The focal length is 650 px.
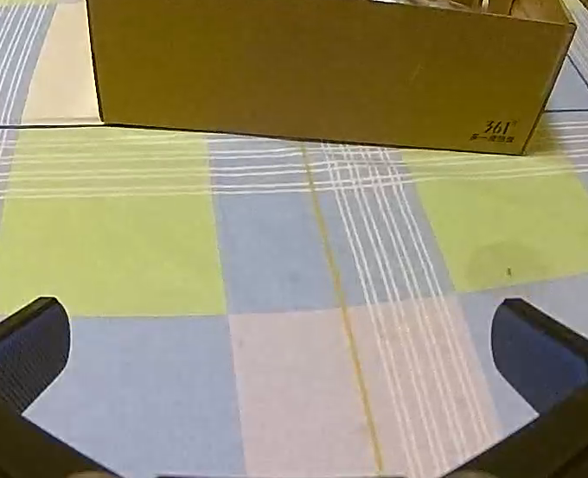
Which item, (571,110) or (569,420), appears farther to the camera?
(571,110)

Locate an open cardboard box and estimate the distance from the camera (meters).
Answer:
(316,67), 0.426 meters

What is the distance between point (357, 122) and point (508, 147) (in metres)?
0.127

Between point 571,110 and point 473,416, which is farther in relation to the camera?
point 571,110

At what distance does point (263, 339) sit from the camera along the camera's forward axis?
1.227 ft

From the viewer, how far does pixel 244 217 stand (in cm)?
43.2

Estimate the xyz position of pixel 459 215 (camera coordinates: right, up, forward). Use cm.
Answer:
(11.8, 1.5, 45.2)

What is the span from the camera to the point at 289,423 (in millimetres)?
342

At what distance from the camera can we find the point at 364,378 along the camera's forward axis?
36.4 centimetres

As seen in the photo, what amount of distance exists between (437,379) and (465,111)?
203 mm

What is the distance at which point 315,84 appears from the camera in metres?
0.438

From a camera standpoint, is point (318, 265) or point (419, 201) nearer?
point (318, 265)

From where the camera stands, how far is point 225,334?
0.373 metres

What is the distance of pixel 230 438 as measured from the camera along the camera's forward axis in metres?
0.333

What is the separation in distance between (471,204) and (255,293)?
0.176 m

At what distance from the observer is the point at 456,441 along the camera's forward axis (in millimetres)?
342

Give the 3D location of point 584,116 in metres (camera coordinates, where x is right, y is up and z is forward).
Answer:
(0.267, 0.106, 0.542)

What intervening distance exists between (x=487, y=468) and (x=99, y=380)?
0.310 m
